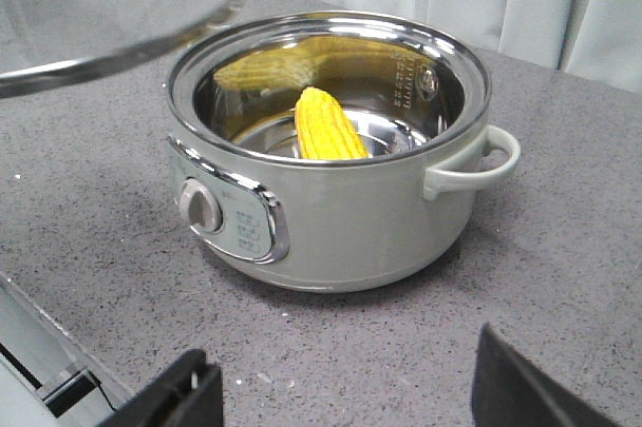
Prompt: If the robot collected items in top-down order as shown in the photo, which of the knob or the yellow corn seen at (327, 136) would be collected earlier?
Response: The yellow corn.

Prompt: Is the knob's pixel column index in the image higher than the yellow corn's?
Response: No.

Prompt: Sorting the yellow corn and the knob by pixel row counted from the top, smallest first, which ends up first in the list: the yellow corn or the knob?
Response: The yellow corn.

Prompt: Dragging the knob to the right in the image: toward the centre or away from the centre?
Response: Toward the centre.

